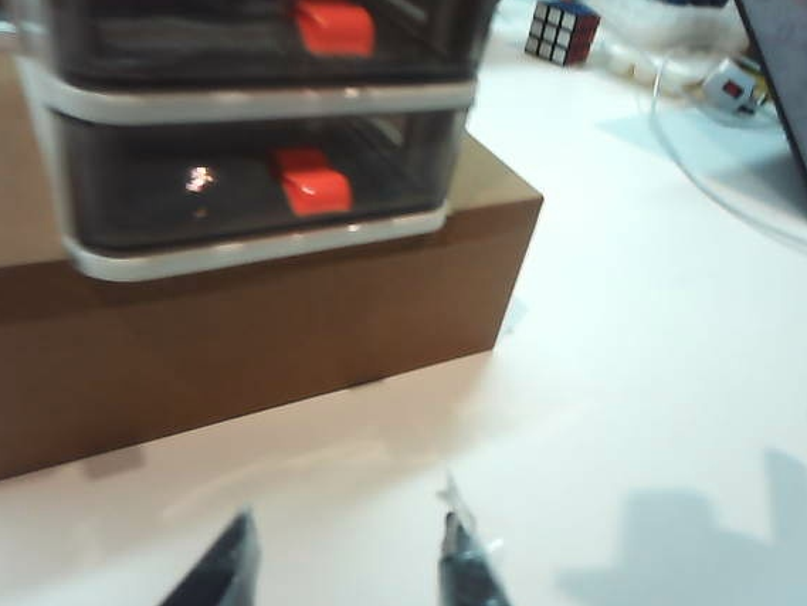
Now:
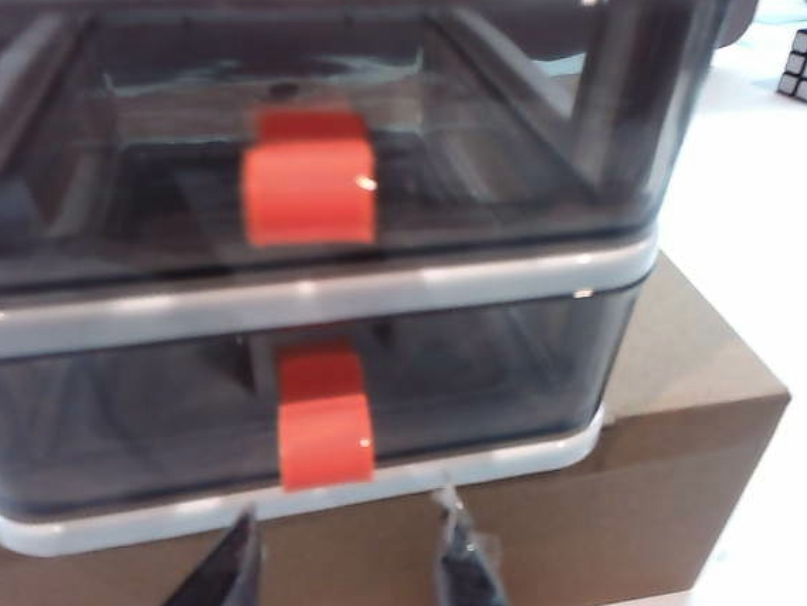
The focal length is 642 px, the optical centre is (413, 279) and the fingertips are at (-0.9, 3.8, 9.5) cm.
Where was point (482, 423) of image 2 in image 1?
[385, 200]
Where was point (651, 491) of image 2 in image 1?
[472, 264]
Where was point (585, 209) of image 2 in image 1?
[443, 62]
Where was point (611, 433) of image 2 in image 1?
[451, 221]
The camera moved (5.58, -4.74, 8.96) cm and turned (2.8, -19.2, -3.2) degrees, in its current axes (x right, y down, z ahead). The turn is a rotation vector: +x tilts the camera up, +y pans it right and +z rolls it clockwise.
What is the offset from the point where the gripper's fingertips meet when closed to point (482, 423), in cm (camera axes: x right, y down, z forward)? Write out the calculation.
Match in image 1: (385, 200)
Lens distortion: small
Corrected for the turn = (385, 200) rotated by (-2.8, 19.2, 3.2) degrees = (609, 234)
Disparity in y = 234 − 423 = -189 px
Pixels from centre = 234 − 279 = -45 px
Depth = (focal length × move down − pixels from centre × move ahead) ÷ disparity = (642 × (-4.74) − (-45) × 8.96) ÷ (-189) = (-3043.08 − (-403.2)) ÷ (-189) = -2639.88 ÷ (-189) = 14.0 cm
Right of the camera = (x − centre x) × depth ÷ focal length = (482 − 413) × 14.0 ÷ 642 = 1.5 cm
Down from the camera = (y − centre y) × depth ÷ focal length = (423 − 279) × 14.0 ÷ 642 = 3.1 cm
From the fingertips = (right, down, depth) − fingertips = (1.5, 3.1, 14.0) − (-0.9, 3.8, 9.5) = (2.4, -0.7, 4.5) cm
Between the fingers? no
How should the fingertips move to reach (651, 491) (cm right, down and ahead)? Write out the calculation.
Match in image 1: (472, 264)
Lens distortion: small
Corrected for the turn = (472, 264) rotated by (-2.8, 19.2, 3.2) degrees = (705, 306)
Disparity in y = 306 − 491 = -185 px
Pixels from centre = 306 − 279 = 27 px
Depth = (focal length × move down − pixels from centre × move ahead) ÷ disparity = (642 × (-4.74) − 27 × 8.96) ÷ (-185) = (-3043.08 − 241.92) ÷ (-185) = -3285 ÷ (-185) = 17.8 cm
Right of the camera = (x − centre x) × depth ÷ focal length = (651 − 413) × 17.8 ÷ 642 = 6.6 cm
Down from the camera = (y − centre y) × depth ÷ focal length = (491 − 279) × 17.8 ÷ 642 = 5.9 cm
From the fingertips = (right, down, depth) − fingertips = (6.6, 5.9, 17.8) − (-0.9, 3.8, 9.5) = (7.5, 2.1, 8.3) cm
Between the fingers? no
